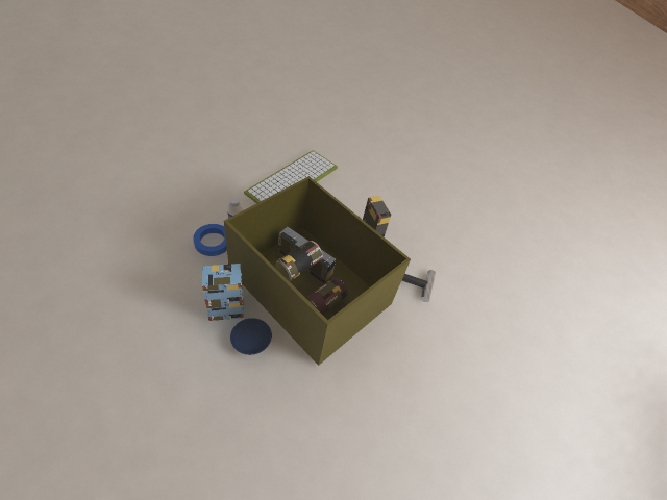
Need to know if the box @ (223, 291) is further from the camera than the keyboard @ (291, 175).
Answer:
No
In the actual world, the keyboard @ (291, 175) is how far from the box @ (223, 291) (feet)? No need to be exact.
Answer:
2
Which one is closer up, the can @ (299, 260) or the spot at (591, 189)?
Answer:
can @ (299, 260)
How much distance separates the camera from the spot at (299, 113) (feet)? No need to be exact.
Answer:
6
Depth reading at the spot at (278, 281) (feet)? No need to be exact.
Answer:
3
